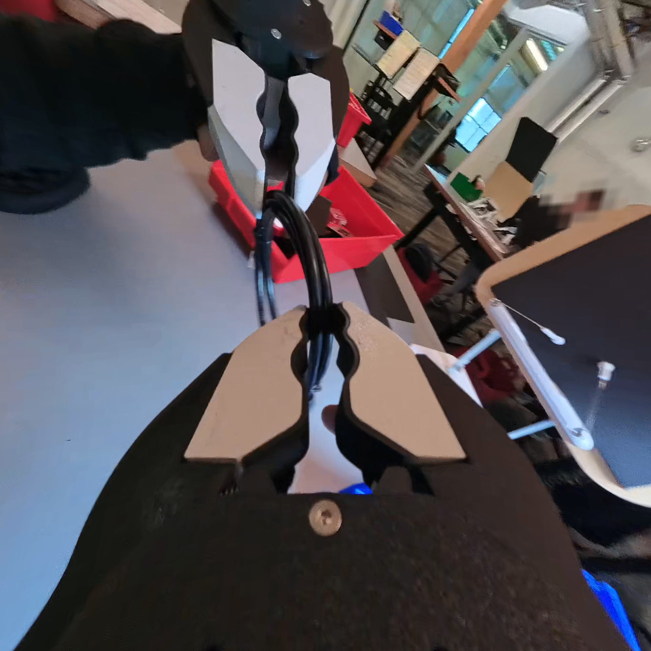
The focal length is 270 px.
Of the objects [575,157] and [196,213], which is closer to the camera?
[196,213]

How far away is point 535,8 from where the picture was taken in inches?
159.57

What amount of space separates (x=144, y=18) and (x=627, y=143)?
536.7 centimetres

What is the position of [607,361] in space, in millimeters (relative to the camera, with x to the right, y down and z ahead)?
(339, 43, 328)

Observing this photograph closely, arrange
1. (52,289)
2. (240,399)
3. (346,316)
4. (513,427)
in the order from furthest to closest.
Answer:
(513,427) > (52,289) > (346,316) > (240,399)

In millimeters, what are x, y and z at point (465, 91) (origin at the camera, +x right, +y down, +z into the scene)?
(2464, -4121, 4801)

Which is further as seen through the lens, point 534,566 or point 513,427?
point 513,427

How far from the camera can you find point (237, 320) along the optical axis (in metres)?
0.340

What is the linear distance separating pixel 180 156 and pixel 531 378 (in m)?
0.644

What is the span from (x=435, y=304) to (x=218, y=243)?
243.3 centimetres

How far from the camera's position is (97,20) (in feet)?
1.612

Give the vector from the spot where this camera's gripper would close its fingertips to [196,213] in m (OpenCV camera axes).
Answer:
(-0.193, -0.159, 0.267)

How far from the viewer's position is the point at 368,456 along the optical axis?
2.74 inches

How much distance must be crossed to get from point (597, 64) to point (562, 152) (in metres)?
0.990

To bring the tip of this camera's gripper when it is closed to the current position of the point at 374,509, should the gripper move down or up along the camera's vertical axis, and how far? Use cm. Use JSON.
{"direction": "down", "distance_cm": 4.3}

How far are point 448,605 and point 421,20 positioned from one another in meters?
7.267

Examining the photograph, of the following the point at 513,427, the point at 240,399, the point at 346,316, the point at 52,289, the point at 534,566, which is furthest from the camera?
the point at 513,427

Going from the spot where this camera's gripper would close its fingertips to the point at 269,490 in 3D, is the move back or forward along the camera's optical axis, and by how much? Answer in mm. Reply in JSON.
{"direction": "back", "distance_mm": 87}

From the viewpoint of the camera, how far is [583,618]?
4.1 cm

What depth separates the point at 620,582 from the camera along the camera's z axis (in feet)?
5.573

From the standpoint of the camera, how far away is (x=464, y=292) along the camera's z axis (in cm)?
269.5

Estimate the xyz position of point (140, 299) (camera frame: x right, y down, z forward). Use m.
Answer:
(-0.195, -0.027, 0.288)

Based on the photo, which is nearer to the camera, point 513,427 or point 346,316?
point 346,316

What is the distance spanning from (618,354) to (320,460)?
0.373 m

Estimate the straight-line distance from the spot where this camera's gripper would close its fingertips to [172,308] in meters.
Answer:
0.232

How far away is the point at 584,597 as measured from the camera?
0.043 metres

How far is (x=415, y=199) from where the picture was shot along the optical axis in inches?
179.32
